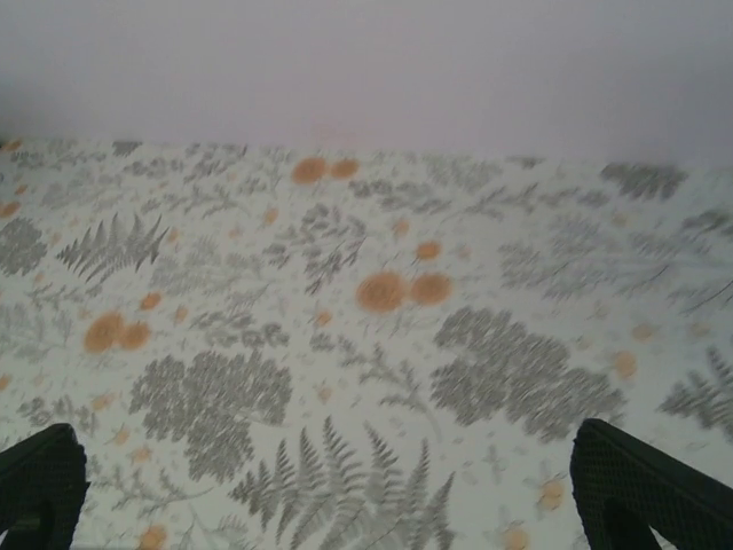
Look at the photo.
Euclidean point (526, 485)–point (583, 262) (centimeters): 16.8
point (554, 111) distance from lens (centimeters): 40.4
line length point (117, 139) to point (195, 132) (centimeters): 15.7
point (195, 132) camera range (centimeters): 59.1
